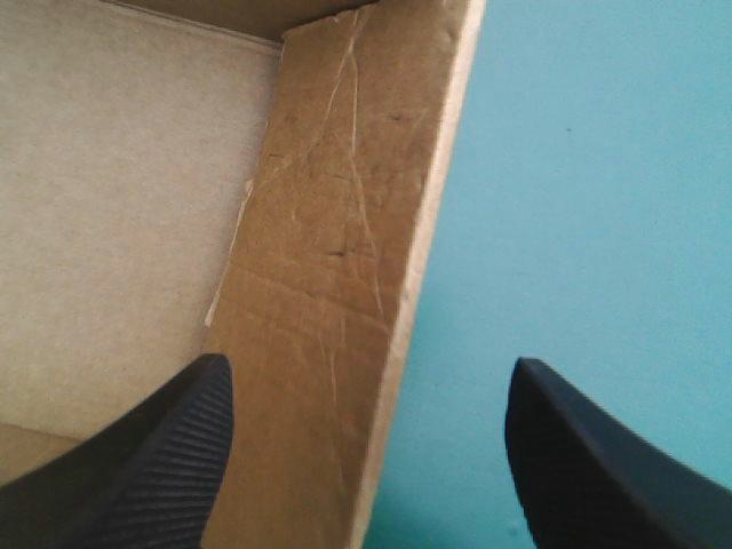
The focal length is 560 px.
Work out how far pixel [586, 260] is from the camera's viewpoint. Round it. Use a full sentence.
As far as I can tell, pixel [586, 260] is 25 centimetres from the camera.

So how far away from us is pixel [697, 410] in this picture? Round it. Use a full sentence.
The scene depth at pixel [697, 410] is 25 centimetres.

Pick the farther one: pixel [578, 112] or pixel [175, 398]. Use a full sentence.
As for pixel [578, 112] and pixel [175, 398], the farther away is pixel [578, 112].

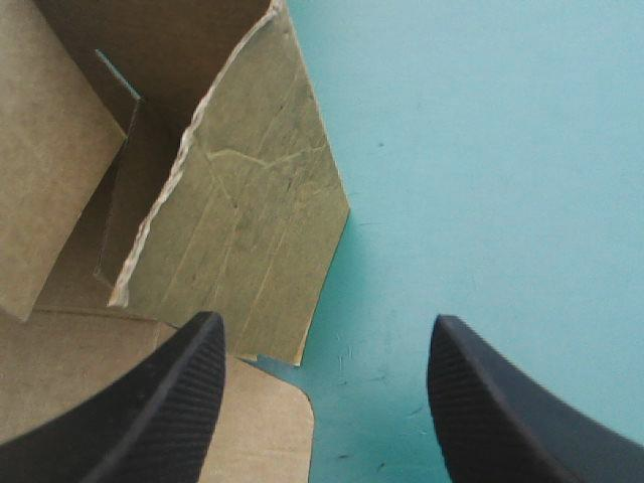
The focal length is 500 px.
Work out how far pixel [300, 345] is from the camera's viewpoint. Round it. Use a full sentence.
As far as I can tell, pixel [300, 345] is 28 centimetres from the camera.

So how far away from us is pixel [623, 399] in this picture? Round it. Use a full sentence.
The scene depth at pixel [623, 399] is 24 centimetres.

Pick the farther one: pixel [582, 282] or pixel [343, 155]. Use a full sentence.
As for pixel [582, 282] and pixel [343, 155], the farther away is pixel [343, 155].

